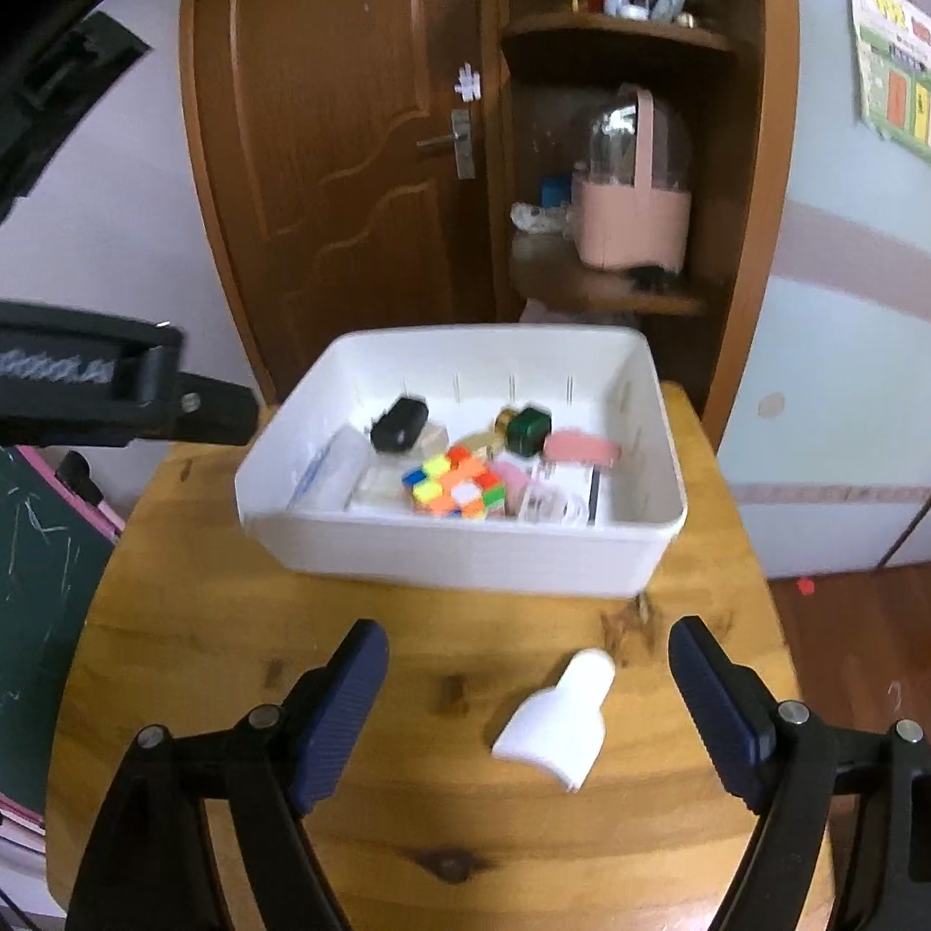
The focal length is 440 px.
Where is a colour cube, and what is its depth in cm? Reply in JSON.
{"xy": [453, 483], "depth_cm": 29.8}
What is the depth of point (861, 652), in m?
0.864
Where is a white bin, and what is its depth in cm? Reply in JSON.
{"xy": [596, 379], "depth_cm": 42.1}
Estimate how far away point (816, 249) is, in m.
0.417
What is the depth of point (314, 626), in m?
0.284
